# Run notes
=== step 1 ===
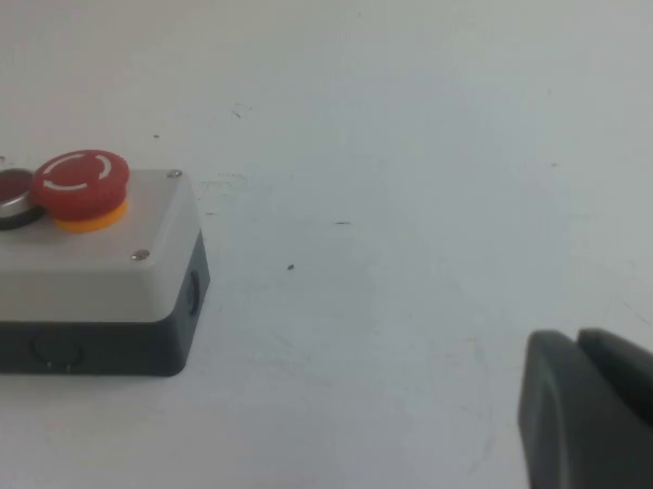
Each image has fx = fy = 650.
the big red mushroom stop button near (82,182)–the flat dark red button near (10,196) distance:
3.3 cm.
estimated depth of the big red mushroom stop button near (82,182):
25.6 cm.
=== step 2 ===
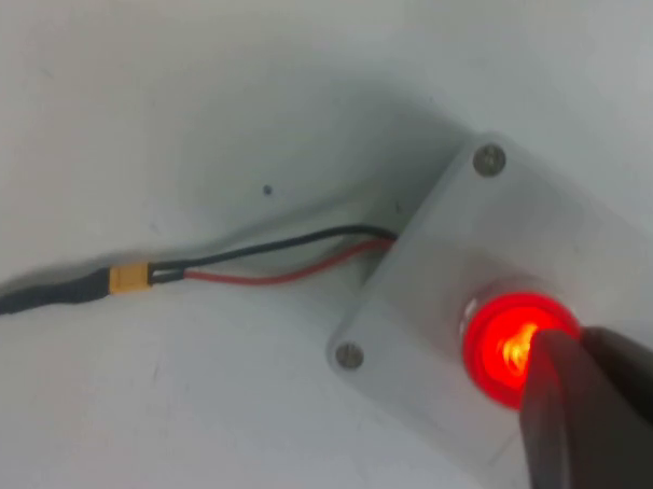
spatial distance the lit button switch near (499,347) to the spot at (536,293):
1.5 cm.
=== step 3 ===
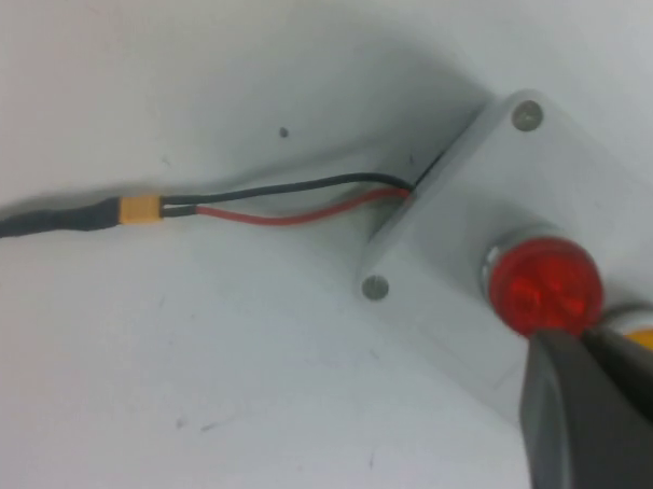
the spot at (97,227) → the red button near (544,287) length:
17.2 cm.
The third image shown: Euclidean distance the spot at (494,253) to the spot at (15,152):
19.2 cm.
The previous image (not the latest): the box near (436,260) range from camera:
16.3 cm.
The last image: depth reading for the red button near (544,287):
15.7 cm.
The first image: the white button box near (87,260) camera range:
25.3 cm.
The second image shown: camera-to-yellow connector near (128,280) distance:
24.9 cm.
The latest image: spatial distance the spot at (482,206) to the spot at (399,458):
13.3 cm.
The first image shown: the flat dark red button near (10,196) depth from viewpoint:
26.4 cm.
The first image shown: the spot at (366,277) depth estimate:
33.6 cm.
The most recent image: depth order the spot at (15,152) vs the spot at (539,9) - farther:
The spot at (15,152).
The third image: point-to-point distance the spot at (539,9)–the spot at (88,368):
22.1 cm.
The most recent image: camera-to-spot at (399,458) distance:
26.4 cm.
